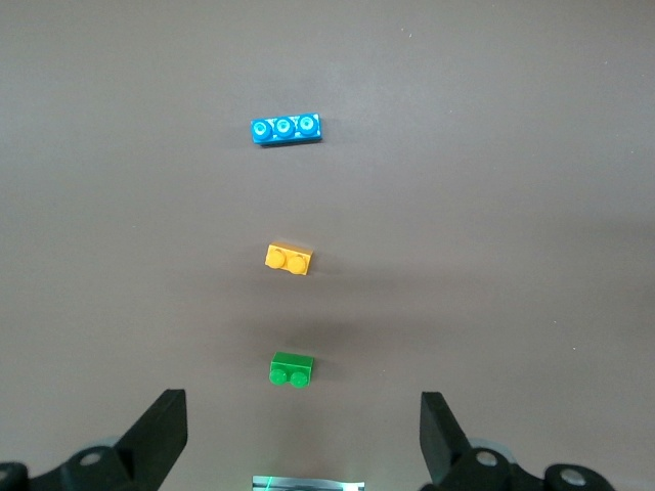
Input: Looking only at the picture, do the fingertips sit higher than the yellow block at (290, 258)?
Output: No.
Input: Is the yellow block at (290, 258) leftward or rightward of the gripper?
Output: It's left for the yellow block at (290, 258).
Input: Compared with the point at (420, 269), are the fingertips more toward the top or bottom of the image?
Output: The fingertips are nearer the bottom of the image than the point at (420, 269).
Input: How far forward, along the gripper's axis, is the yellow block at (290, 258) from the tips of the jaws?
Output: Something like 41.0 cm.
